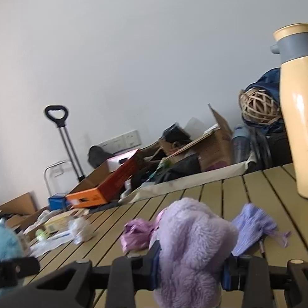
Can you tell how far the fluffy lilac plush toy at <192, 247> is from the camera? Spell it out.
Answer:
ten centimetres
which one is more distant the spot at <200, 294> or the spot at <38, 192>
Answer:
the spot at <38, 192>
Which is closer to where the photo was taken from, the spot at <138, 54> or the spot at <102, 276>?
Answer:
the spot at <102, 276>
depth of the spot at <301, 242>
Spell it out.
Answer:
twenty-five centimetres
